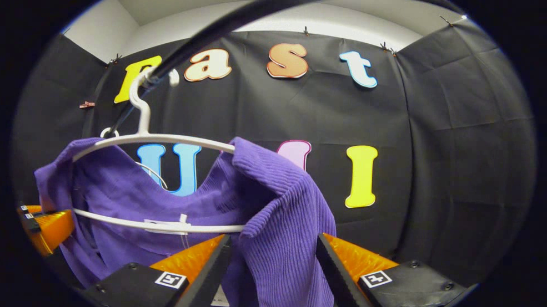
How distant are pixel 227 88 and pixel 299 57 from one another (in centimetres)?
39.9

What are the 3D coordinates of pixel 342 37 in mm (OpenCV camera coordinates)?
(446, -868, 853)

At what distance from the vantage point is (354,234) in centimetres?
60.3

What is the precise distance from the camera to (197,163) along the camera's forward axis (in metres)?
0.63

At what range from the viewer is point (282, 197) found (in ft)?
0.43

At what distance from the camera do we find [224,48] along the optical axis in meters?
0.74

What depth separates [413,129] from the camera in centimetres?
70.8

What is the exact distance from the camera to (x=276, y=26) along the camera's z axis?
832mm

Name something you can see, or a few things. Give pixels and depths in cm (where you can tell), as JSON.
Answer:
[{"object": "rail", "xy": [250, 7]}, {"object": "sweater", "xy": [278, 216], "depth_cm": 13.2}, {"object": "hanger", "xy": [155, 137]}]

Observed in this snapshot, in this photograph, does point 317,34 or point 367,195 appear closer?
point 367,195

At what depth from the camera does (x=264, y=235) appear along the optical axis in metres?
0.13

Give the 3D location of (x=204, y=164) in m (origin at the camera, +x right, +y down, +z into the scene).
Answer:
(-0.261, 0.047, 0.629)

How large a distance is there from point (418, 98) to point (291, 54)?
0.75m

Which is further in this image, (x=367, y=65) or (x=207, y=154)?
(x=367, y=65)

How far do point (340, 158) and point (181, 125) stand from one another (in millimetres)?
661

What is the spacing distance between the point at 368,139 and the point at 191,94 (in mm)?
800

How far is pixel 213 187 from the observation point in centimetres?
18.9
